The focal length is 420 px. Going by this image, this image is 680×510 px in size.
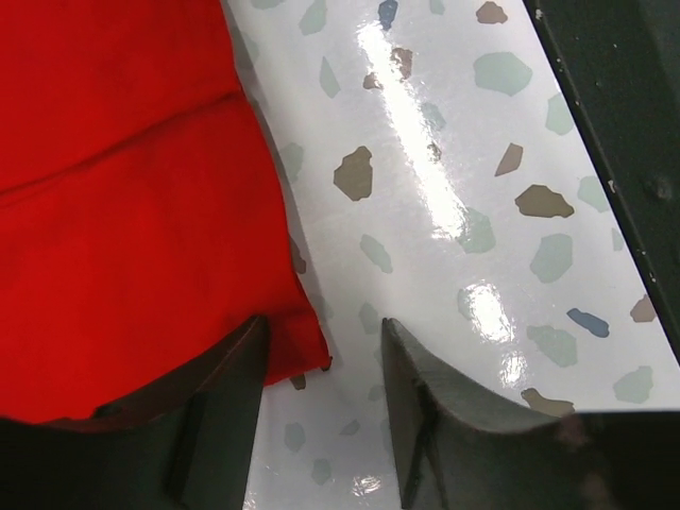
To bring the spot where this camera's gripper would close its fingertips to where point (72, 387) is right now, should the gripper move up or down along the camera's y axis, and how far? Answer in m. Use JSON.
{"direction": "down", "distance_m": 0.025}

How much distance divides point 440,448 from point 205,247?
4.57 inches

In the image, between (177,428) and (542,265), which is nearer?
(177,428)

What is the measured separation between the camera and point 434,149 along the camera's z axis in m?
0.152

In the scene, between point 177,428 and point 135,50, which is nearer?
point 177,428

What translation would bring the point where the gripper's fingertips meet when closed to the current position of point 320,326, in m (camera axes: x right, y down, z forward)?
(-0.002, 0.001, 0.005)

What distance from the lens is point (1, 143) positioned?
152mm

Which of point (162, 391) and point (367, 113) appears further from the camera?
point (367, 113)

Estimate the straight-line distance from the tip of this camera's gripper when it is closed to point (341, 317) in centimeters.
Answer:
0.9

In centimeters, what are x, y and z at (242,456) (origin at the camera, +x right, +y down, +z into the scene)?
(-2.8, 5.3, 11.0)

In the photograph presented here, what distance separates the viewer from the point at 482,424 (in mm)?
60

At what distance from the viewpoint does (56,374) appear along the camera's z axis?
6.13 inches

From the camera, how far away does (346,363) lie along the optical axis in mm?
154

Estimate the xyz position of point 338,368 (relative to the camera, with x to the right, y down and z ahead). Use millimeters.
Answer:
(-3, 41, 154)

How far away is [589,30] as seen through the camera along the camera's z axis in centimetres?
14.6

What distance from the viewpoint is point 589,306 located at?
0.486ft

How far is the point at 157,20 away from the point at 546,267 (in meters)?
0.171

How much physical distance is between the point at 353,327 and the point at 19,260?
0.425ft

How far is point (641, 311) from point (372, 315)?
9.6 centimetres

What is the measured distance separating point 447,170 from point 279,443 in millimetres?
119

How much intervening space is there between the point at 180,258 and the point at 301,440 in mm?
82

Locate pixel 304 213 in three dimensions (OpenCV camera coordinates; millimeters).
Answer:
(-16, -17, 155)

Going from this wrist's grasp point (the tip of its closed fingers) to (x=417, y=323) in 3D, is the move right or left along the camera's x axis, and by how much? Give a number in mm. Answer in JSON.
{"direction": "right", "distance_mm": 34}

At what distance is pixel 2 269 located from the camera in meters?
0.156

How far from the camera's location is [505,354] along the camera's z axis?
150 millimetres
